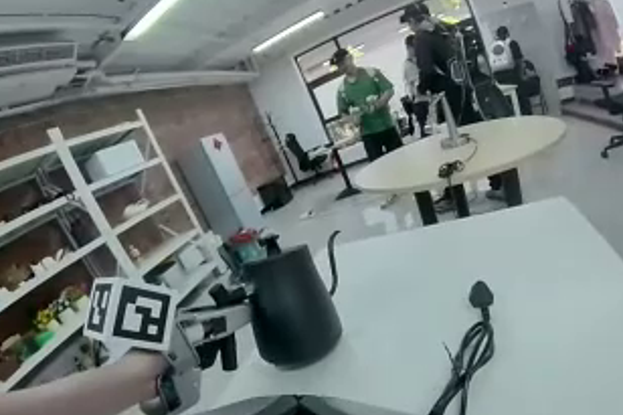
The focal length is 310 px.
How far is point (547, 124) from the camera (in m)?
1.06
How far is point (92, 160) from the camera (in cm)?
244.2
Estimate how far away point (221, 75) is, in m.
4.57
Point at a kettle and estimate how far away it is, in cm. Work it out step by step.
Pixel: (294, 302)
Opposite edges: (291, 247), (293, 368)
Size in pixels = sqrt((293 - 291)^2 + (368 - 247)^2) = 121 px
Real size: about 17.4 cm
Depth = focal length * real size / size in pixels = 310 * 17.4 / 121 = 44.6 cm
